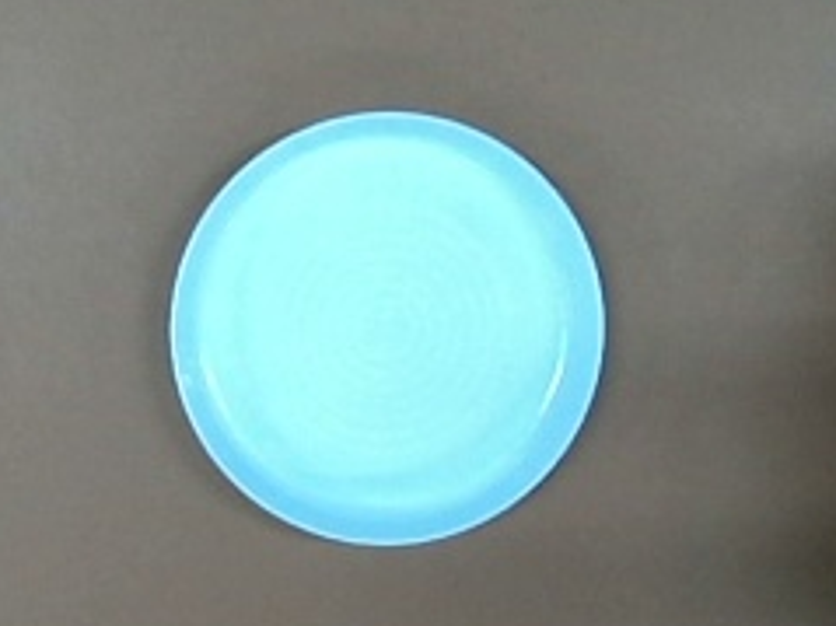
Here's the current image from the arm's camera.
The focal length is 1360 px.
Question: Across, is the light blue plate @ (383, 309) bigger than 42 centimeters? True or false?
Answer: False.

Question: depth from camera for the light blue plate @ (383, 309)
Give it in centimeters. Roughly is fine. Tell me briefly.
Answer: The z-distance from the camera to the light blue plate @ (383, 309) is 59 centimeters.

